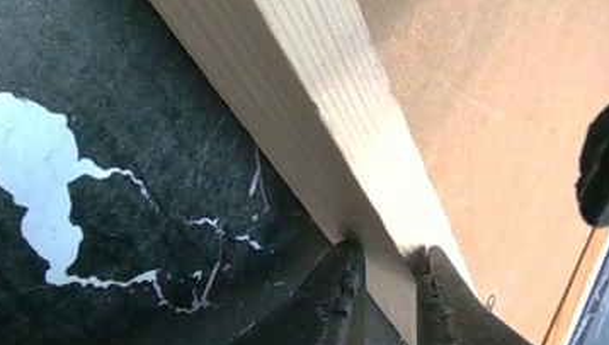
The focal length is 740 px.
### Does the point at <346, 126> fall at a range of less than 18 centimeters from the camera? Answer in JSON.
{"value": true}

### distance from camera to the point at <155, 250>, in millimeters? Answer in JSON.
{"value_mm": 111}

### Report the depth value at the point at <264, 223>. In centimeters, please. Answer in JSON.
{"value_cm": 13.2}

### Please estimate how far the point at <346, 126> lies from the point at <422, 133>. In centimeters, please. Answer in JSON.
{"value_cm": 6.1}

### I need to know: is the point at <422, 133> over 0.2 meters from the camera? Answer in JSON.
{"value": false}

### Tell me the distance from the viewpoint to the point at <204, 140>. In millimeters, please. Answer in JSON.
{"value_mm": 112}

